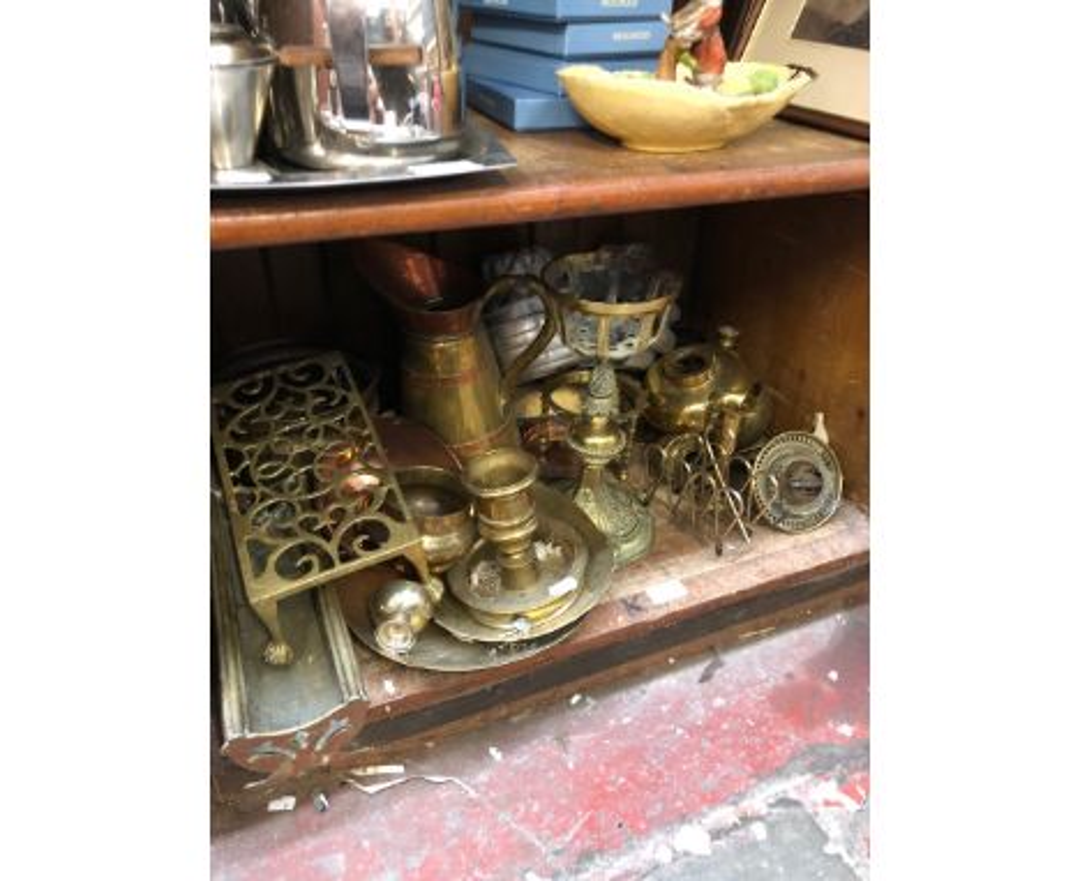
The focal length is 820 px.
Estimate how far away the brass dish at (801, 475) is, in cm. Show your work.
Opposite edges: (795, 431), (795, 533)
True span ≈ 11.1 cm
Span in the image = 533 - 431 = 102 px
Distance from the camera = focal length × true span / span in the image = 820 × 11.1 / 102 = 89.2 cm
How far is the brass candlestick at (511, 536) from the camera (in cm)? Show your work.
Opposite edges: (508, 447), (508, 627)
True span ≈ 15.3 cm
Span in the image = 627 - 447 = 180 px
Distance from the camera = focal length × true span / span in the image = 820 × 15.3 / 180 = 69.7 cm
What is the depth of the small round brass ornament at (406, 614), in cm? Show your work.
Opposite edges: (396, 578), (395, 659)
True span ≈ 6.5 cm
Span in the image = √((396 - 395)² + (659 - 578)²) = 81 px
Distance from the camera = focal length × true span / span in the image = 820 × 6.5 / 81 = 65.8 cm
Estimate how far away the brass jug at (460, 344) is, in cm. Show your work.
Opposite edges: (456, 263), (457, 462)
True span ≈ 20.0 cm
Span in the image = √((457 - 456)² + (462 - 263)²) = 199 px
Distance from the camera = focal length × true span / span in the image = 820 × 20.0 / 199 = 82.4 cm
